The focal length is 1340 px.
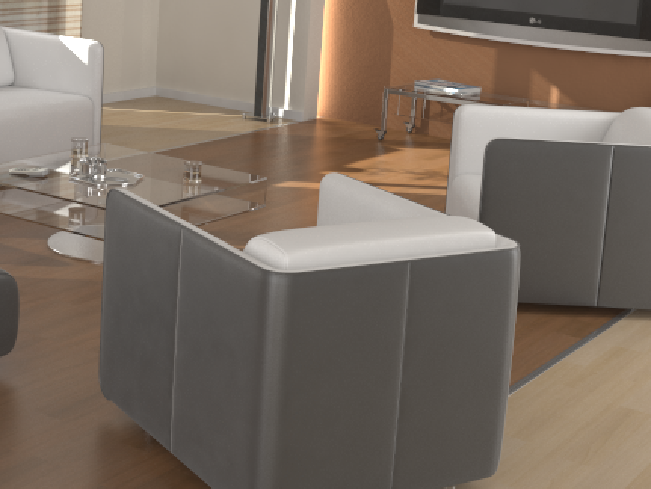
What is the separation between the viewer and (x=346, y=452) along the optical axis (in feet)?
10.6

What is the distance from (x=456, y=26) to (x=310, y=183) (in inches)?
71.8

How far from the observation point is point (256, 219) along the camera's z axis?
20.0 feet

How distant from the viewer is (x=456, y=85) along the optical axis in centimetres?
803

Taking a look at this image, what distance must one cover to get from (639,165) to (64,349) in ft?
7.04

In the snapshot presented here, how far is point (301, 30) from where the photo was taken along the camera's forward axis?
8.51m

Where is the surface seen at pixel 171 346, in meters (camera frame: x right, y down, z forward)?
(-0.40, 0.26, 3.45)

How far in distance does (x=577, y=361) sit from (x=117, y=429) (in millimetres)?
1655

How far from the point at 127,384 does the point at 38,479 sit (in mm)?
388

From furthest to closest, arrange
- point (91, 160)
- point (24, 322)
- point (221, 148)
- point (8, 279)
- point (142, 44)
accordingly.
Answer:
point (142, 44) → point (221, 148) → point (91, 160) → point (24, 322) → point (8, 279)

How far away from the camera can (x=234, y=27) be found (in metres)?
8.79

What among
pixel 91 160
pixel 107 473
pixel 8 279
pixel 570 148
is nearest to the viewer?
pixel 107 473

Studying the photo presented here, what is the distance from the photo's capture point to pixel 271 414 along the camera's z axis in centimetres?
310

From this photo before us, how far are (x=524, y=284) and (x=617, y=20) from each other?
3108 millimetres

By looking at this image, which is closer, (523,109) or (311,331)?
(311,331)

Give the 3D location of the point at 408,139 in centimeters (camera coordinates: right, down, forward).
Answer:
(51, -65, 826)

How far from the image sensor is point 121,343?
12.1ft

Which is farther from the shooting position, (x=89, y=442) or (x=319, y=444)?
(x=89, y=442)

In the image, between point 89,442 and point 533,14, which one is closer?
point 89,442

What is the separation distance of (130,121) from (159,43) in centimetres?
113

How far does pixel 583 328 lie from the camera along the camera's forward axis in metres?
4.94

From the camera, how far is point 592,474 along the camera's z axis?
372cm

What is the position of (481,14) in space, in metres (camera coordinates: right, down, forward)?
(0.93, -1.38, 8.02)
